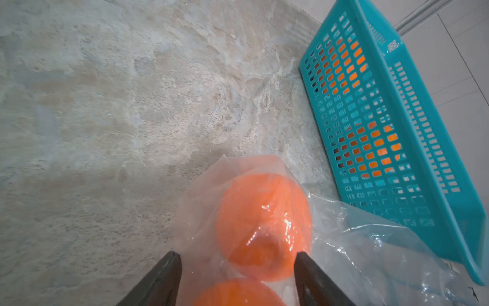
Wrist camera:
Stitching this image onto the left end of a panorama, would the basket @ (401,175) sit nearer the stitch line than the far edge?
Yes
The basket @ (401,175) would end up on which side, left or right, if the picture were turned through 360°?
Right
